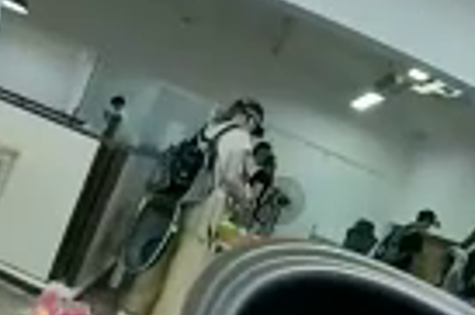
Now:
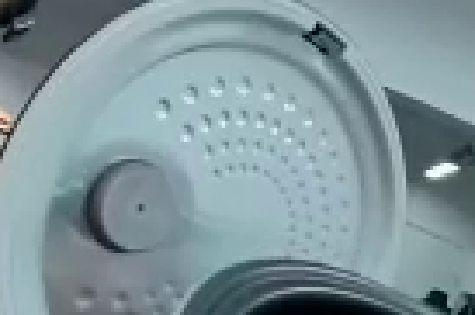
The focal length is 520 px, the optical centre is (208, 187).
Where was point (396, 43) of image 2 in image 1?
out of view
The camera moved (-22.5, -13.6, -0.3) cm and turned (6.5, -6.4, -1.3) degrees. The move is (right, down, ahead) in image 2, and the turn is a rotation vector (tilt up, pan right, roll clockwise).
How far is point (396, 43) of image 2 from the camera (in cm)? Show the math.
In image 1: out of view, so can't triangulate
Depth by eye ≈ 287.2 cm
